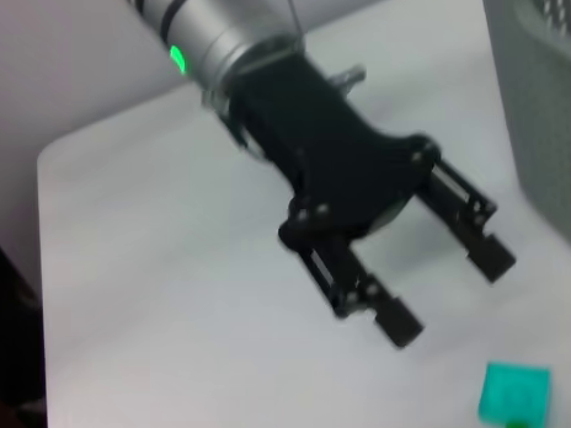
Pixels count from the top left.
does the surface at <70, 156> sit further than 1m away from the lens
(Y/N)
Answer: N
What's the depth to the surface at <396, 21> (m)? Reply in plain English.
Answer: The camera is 0.733m from the surface at <396, 21>.
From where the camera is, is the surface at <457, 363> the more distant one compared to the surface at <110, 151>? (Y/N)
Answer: N
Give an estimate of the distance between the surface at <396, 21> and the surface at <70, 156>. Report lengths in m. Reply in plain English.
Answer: Best guess: 0.346m.
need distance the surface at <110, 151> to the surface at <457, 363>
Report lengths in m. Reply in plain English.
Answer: Looks like 0.428m.
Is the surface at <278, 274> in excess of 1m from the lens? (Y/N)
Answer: N
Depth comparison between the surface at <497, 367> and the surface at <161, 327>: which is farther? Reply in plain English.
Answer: My answer is the surface at <161, 327>.
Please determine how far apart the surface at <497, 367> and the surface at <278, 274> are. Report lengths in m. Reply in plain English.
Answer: They're about 0.172m apart.
